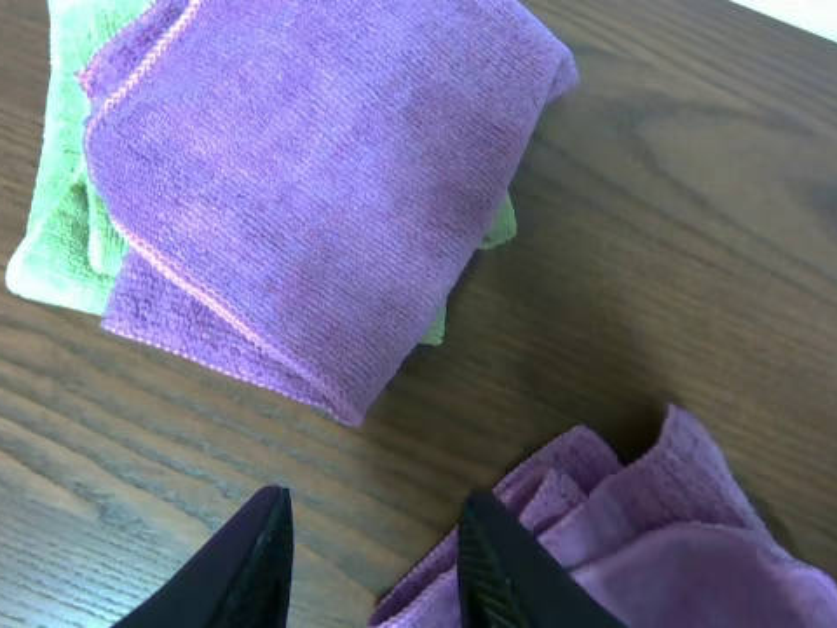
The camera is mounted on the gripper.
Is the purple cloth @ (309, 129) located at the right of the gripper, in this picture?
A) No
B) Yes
A)
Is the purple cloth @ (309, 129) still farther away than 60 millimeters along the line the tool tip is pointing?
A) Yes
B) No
A)
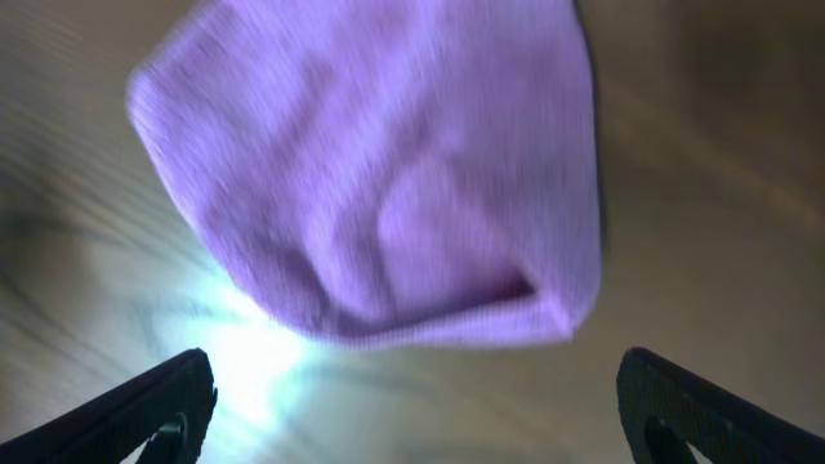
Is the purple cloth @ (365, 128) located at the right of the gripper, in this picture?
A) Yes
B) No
B)
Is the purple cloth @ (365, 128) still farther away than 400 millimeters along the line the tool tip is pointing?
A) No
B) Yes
A)
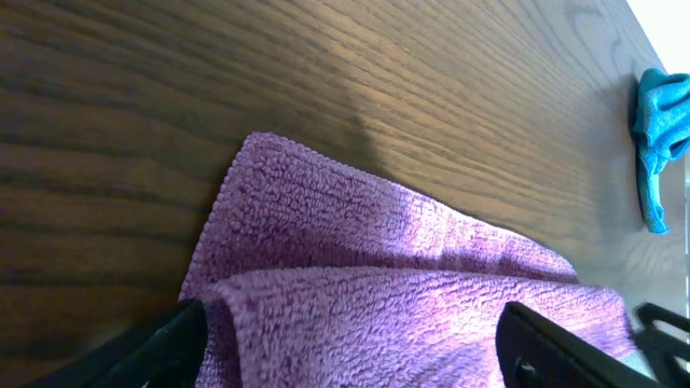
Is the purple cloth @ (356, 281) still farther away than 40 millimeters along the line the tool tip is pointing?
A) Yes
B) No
B)
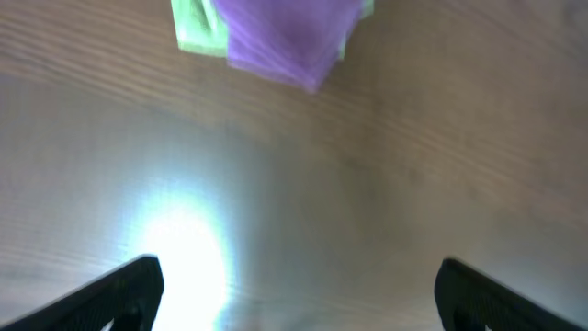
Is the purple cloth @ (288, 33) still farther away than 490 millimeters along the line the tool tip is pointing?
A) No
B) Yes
A)
